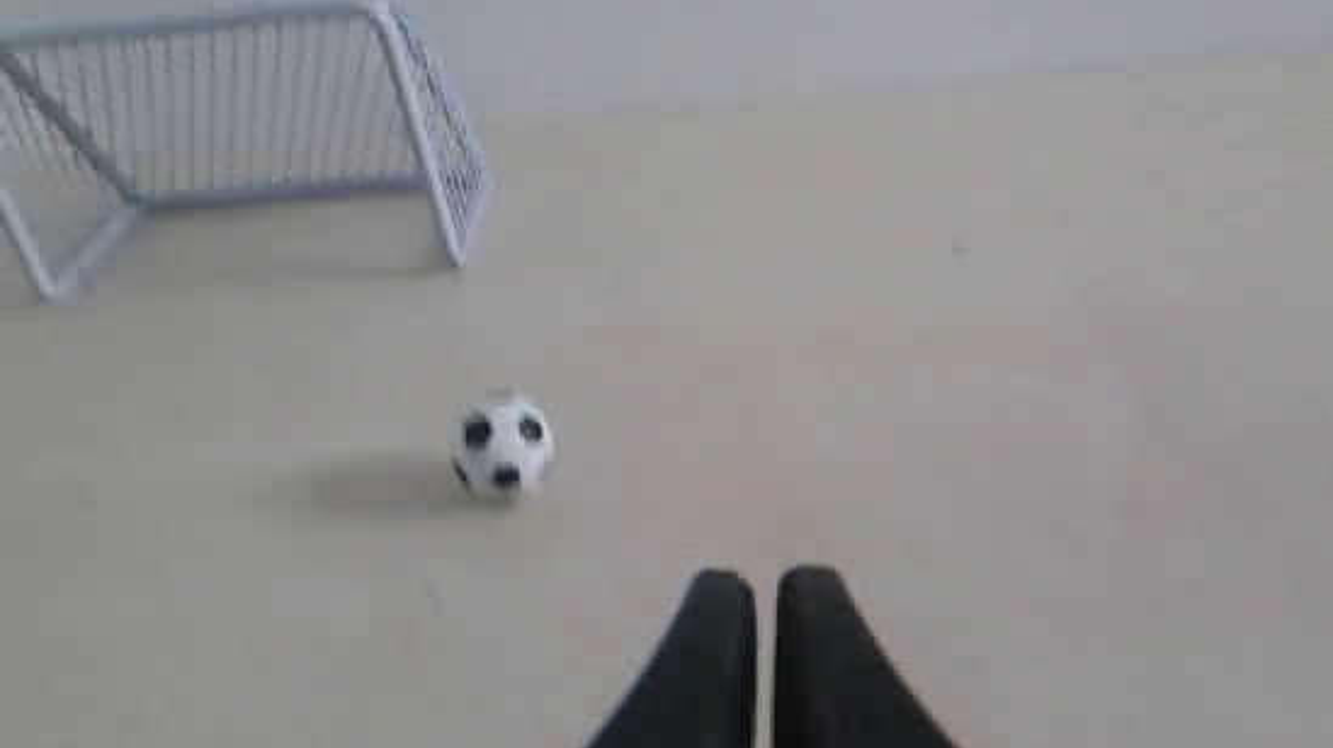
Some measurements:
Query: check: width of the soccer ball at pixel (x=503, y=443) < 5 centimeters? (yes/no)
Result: Yes.
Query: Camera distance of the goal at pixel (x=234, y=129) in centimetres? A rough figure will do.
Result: Approx. 65 centimeters.
